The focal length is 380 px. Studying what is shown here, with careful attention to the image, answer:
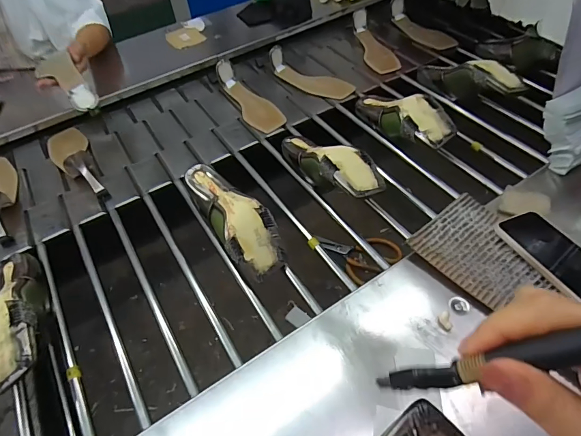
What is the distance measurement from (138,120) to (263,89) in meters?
0.291

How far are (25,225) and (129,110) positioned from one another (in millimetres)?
337

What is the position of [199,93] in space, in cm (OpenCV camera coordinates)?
(-21.3, -29.2, 89.6)

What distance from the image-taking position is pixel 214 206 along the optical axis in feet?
1.999

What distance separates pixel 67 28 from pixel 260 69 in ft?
1.516

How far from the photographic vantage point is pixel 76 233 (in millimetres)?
663

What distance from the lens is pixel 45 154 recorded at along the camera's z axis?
802 mm

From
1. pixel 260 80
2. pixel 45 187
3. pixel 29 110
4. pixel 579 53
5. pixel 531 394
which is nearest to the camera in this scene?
pixel 531 394

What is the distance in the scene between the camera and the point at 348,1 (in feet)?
3.394

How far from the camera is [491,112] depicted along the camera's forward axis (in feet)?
2.587

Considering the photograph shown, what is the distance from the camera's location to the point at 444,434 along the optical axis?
0.201 meters

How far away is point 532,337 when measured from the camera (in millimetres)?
167

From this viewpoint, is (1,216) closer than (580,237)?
No

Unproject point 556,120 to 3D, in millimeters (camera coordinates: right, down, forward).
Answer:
(389, -142, 558)

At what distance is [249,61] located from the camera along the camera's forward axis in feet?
3.132

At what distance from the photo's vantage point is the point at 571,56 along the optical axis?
0.546 metres

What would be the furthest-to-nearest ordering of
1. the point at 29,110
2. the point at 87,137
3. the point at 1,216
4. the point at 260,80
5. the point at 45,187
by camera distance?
1. the point at 29,110
2. the point at 260,80
3. the point at 87,137
4. the point at 45,187
5. the point at 1,216

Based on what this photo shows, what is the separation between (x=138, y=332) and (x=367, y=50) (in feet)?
2.735

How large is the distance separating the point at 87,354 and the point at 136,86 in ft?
1.981

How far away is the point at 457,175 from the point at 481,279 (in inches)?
10.43

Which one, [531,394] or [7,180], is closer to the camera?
[531,394]

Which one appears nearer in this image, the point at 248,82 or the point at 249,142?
the point at 249,142

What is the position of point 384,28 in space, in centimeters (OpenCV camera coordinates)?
(26.2, -52.7, 106.0)
